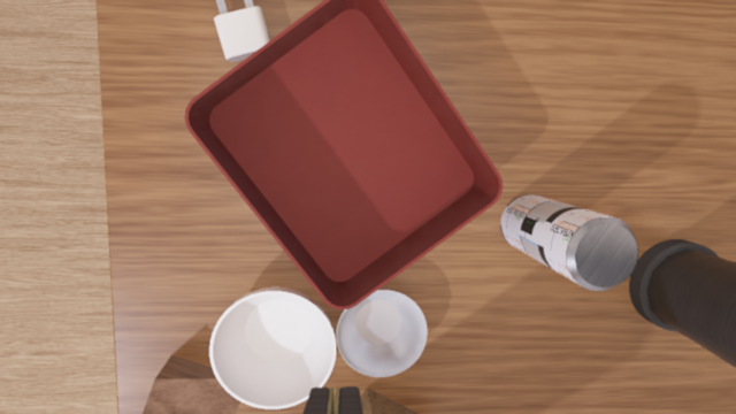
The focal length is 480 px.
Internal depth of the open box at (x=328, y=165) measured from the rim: 67 mm
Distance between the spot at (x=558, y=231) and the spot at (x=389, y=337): 194 mm
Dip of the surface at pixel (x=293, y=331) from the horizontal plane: 0°
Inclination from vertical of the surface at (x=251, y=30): 90°
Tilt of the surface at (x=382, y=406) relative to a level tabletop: 90°
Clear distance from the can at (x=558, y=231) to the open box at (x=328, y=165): 36 mm
